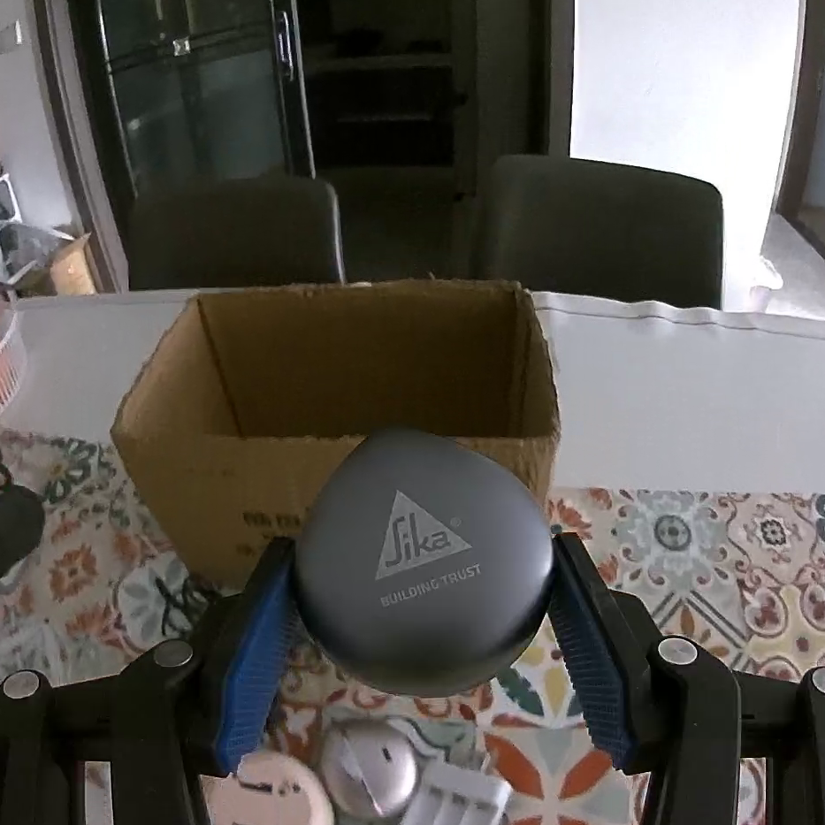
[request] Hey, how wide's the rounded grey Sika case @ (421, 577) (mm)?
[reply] roughly 52 millimetres
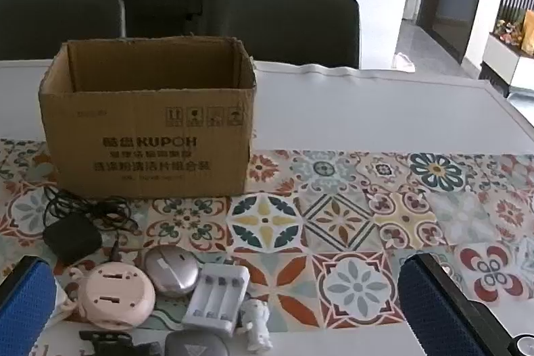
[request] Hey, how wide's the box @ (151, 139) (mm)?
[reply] roughly 224 millimetres
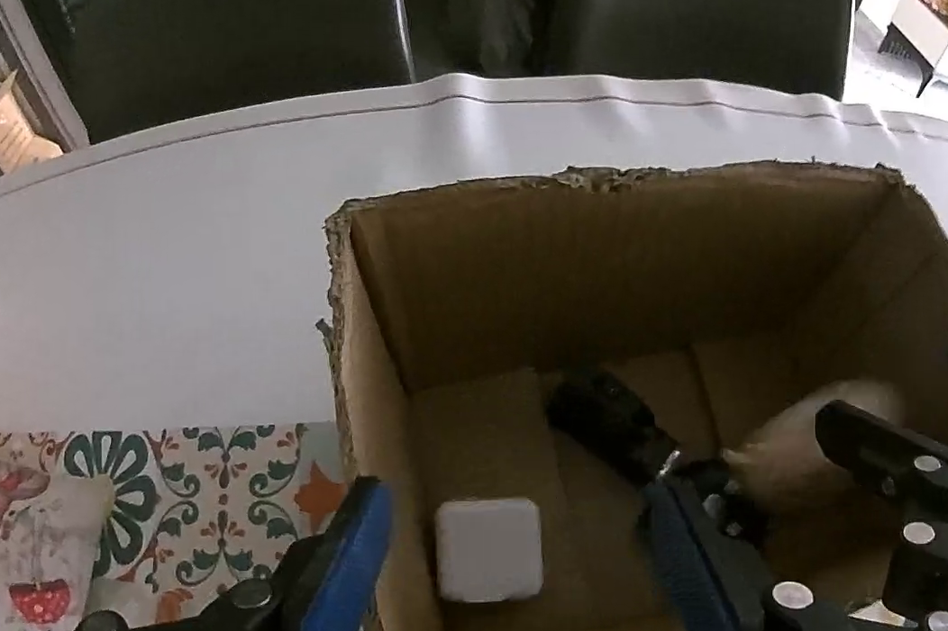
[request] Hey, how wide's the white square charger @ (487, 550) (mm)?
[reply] roughly 45 millimetres
